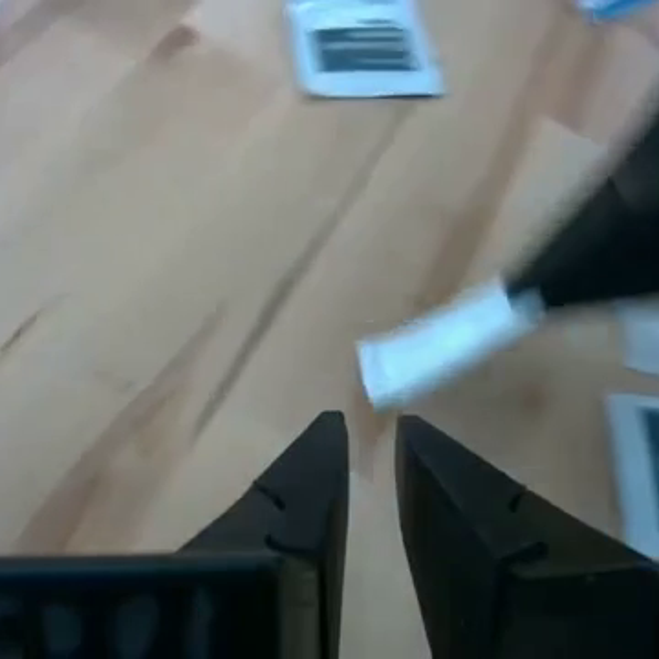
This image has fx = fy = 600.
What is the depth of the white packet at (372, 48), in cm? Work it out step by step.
Physical size ≈ 5.6 cm
Edge pixels: (293, 48), (431, 48)
Apparent size = 431 − 293 = 138 px
Depth = focal length × physical size ÷ apparent size = 600 × 5.6 ÷ 138 = 24.3 cm
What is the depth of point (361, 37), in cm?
23.5
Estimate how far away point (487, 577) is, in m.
0.063
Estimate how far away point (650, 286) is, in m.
0.131
